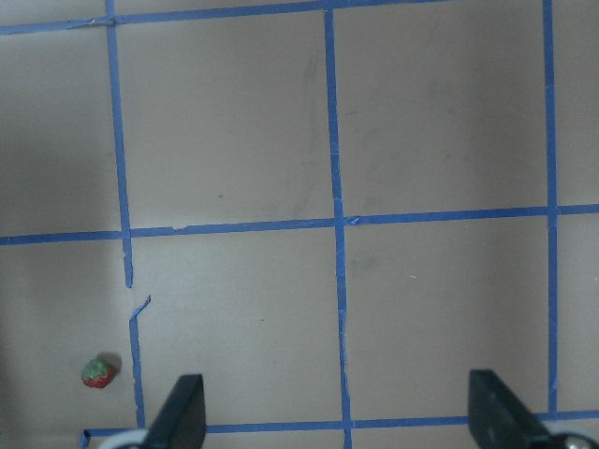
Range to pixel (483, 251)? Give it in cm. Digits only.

48.6

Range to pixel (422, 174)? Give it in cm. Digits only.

48.2

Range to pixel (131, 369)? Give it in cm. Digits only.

51.2

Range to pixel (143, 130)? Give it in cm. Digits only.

48.9

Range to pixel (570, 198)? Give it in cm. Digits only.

47.8

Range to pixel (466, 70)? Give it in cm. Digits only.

47.1

